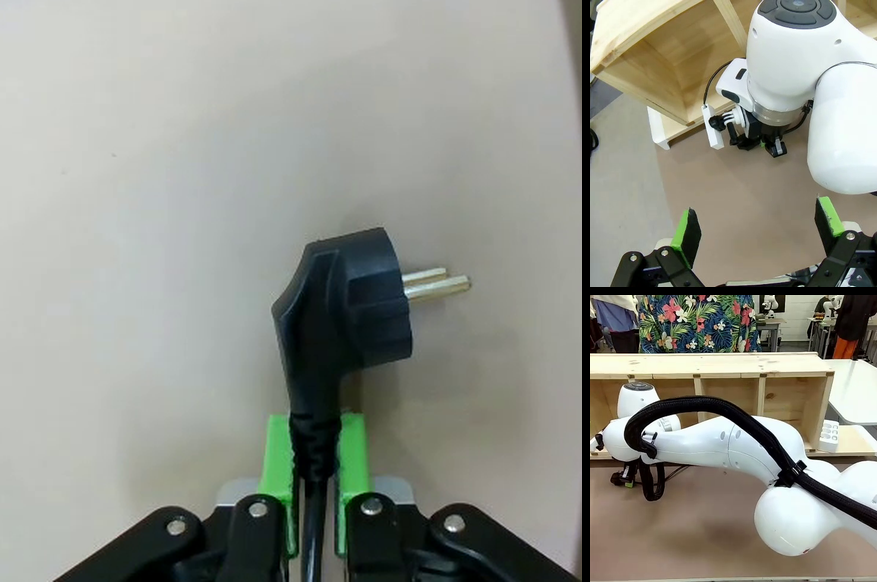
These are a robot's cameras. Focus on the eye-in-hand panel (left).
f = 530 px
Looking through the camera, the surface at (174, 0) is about 16 cm away.
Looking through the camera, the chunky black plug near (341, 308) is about 12 cm away.
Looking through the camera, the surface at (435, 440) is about 16 cm away.
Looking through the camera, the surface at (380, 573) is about 8 cm away.
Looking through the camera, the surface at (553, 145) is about 15 cm away.
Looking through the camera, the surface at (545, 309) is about 15 cm away.
